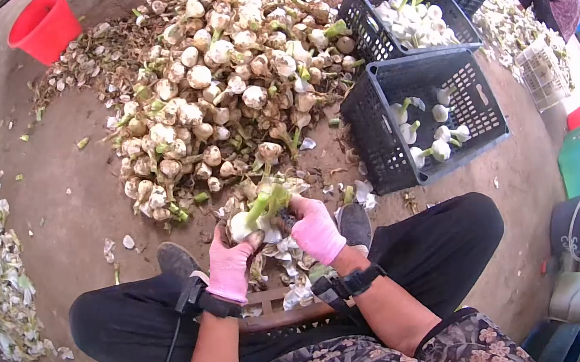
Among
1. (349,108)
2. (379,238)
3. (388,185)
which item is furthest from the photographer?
(349,108)

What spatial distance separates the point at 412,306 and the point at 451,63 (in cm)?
73.3

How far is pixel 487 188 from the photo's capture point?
31.74 inches

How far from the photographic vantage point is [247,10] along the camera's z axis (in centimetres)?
57.5

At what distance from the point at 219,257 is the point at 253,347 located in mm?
177

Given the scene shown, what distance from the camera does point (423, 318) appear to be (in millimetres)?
304

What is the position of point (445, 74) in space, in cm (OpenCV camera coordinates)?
(53.0, -34.3, 72.1)

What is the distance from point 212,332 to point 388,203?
614 millimetres

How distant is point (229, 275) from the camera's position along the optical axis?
1.138 ft

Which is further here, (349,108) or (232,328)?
(349,108)

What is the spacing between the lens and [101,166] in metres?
0.667

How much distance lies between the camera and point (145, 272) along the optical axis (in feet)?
2.054

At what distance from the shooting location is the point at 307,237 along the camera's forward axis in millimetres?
366

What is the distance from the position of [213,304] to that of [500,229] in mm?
449

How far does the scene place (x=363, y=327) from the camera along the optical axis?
362 mm

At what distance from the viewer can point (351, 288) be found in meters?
0.355

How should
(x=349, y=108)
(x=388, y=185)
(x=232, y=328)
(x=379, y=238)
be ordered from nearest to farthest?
1. (x=232, y=328)
2. (x=379, y=238)
3. (x=388, y=185)
4. (x=349, y=108)

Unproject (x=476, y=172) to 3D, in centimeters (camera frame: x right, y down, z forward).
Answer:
(69.2, -2.0, 79.6)

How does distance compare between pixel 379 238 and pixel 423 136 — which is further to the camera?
pixel 423 136

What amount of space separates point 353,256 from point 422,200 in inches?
19.97

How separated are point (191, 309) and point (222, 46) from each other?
57.2 centimetres

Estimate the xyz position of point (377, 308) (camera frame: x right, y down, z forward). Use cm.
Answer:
(12.9, 18.3, 33.4)

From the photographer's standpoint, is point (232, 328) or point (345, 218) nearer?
point (232, 328)
